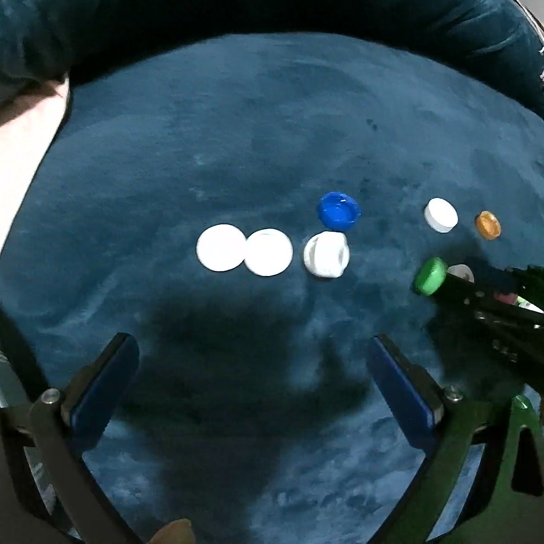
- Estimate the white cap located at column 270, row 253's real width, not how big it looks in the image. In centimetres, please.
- ~3.1 centimetres
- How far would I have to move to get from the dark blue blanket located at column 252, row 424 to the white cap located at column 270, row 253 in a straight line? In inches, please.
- ~4.6 inches
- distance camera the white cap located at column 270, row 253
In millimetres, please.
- ~183 millimetres
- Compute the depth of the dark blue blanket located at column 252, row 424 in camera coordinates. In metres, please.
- ~0.160 metres
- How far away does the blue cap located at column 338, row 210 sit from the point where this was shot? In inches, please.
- ~7.9 inches
